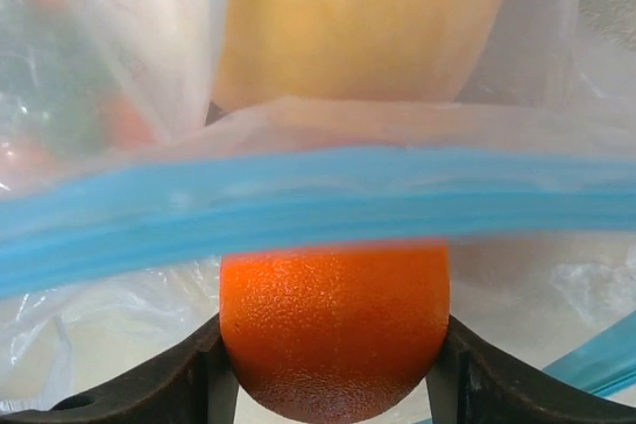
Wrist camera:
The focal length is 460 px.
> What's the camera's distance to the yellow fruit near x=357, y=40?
Roughly 13.5 centimetres
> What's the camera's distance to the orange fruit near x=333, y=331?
Roughly 10.2 centimetres
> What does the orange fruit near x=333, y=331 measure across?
Roughly 5.5 centimetres
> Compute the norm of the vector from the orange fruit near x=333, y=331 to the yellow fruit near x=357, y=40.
Roughly 8.8 centimetres
